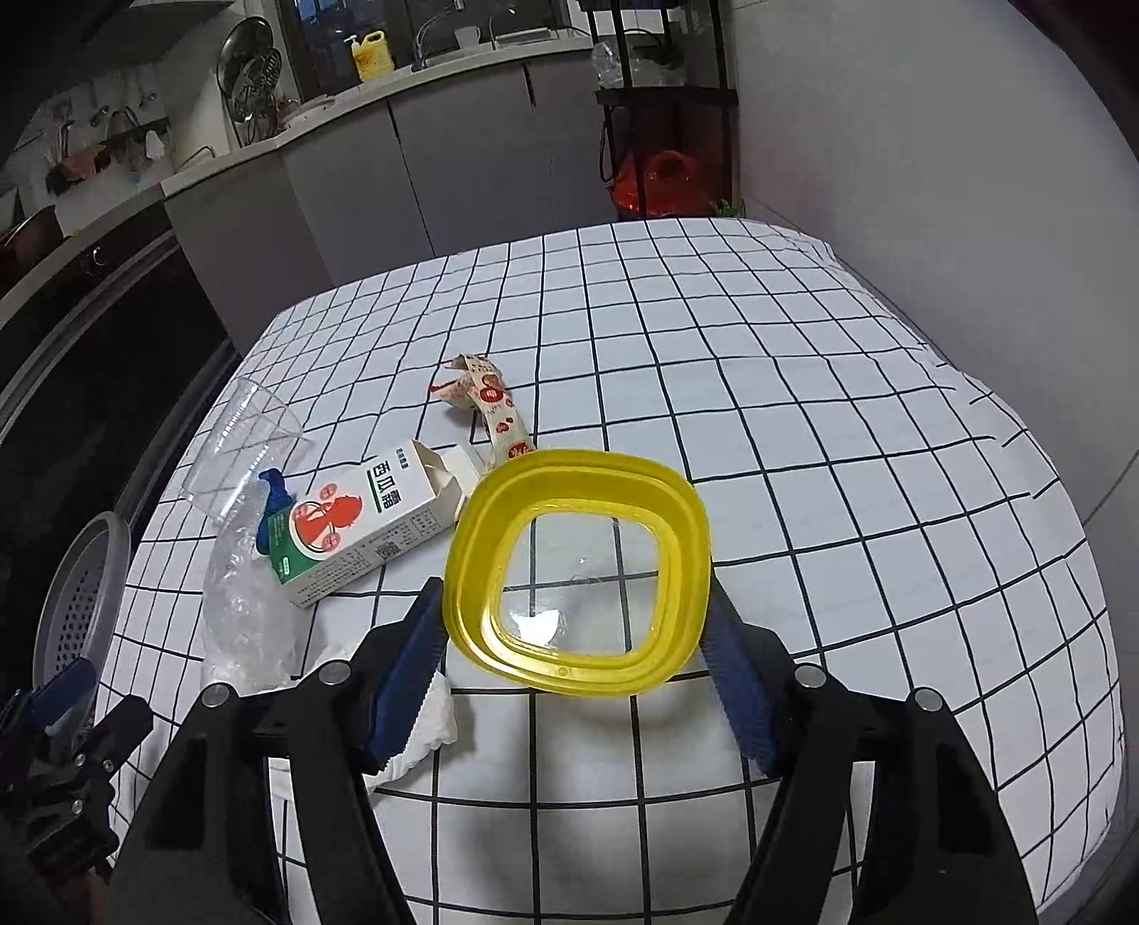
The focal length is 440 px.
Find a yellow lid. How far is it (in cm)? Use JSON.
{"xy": [623, 486], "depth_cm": 13.6}
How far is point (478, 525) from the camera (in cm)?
12.8
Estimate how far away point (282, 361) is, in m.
0.393
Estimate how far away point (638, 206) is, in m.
0.718
